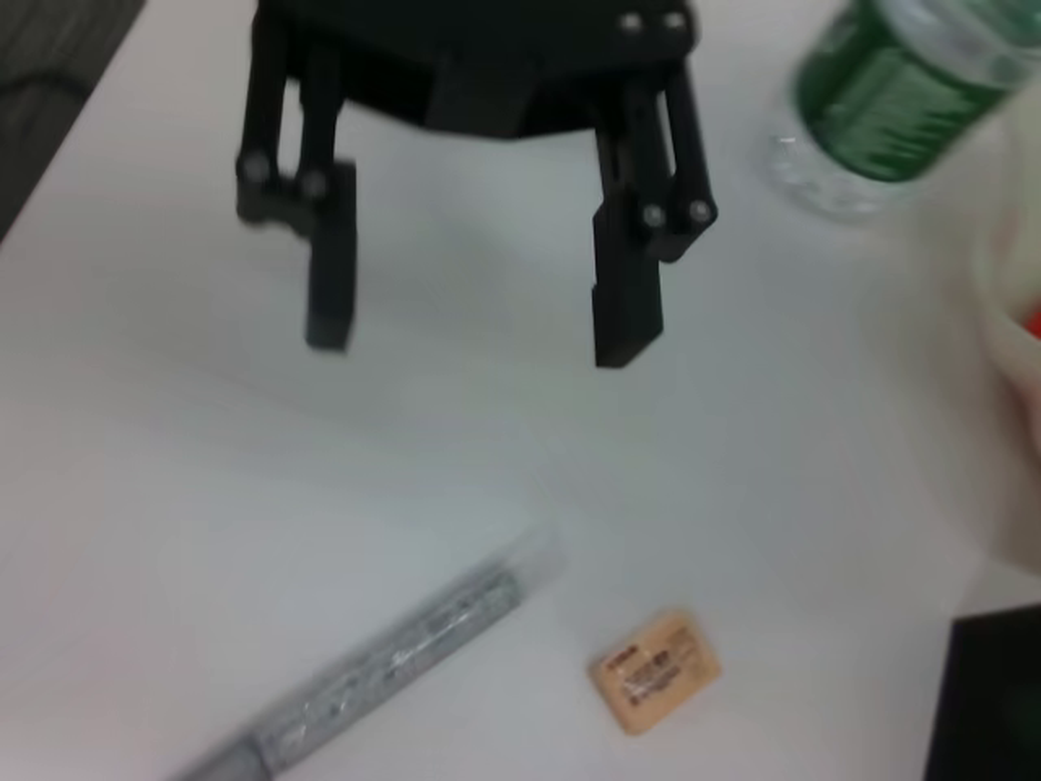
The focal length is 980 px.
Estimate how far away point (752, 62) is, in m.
0.377
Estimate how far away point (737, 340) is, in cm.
33.2
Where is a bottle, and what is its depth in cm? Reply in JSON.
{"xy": [895, 98], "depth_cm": 29.9}
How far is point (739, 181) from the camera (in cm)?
35.6
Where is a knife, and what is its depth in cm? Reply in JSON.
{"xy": [383, 659], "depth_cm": 26.1}
